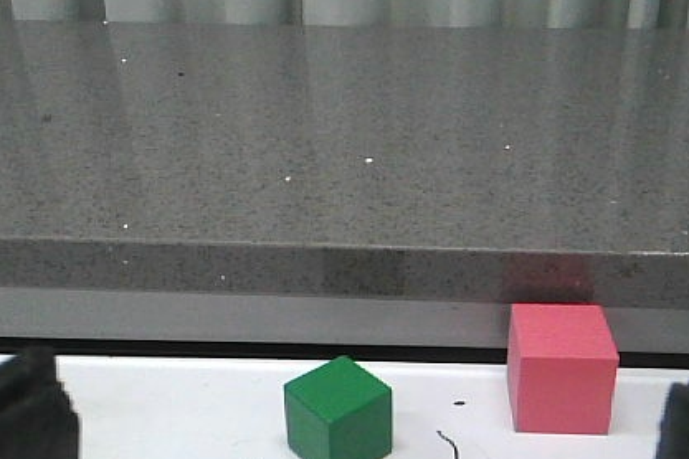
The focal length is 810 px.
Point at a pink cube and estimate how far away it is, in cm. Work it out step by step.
Location: (560, 345)
Edges: (562, 304), (562, 433)
Size in the image = 433 - 304 = 129 px
Physical size ~ 8.2 cm
Distance = focal length * physical size / size in the image = 810 * 8.2 / 129 = 51.5 cm
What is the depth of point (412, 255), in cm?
54.7
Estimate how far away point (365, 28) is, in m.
1.088
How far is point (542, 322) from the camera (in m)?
0.523
